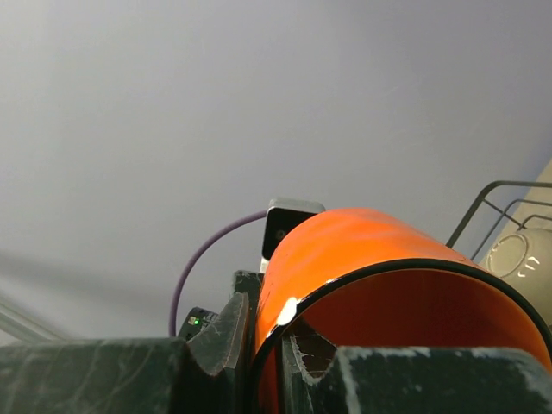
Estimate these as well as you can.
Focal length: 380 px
Given the spot at pixel column 446, row 293 and the spot at pixel column 246, row 46, the farther one from the lens is the spot at pixel column 246, row 46.
The camera sees the spot at pixel column 482, row 322 at a depth of 0.13 m.
The distance between the lens and the spot at pixel column 285, row 180 is 0.64 m.
Along the camera's viewing axis, the spot at pixel column 234, row 159 is 0.63 m out.
The camera is separated from the spot at pixel column 146, row 52 by 0.62 m.
The image puts the spot at pixel column 492, row 47 at a depth of 0.60 m.
The distance of the spot at pixel column 246, row 46 from the spot at pixel column 285, row 180 is about 0.23 m.
